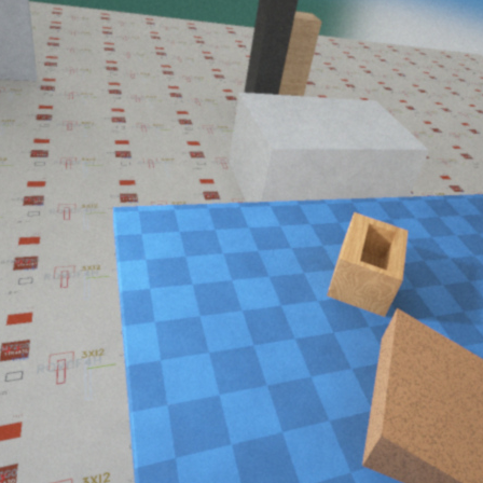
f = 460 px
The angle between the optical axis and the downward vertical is 50 degrees.
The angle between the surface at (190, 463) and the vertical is 90 degrees.
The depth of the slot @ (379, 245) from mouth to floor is 4.7cm.
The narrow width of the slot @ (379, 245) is 3.7cm.
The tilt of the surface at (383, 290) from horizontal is 90 degrees.
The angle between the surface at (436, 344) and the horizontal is 14 degrees.
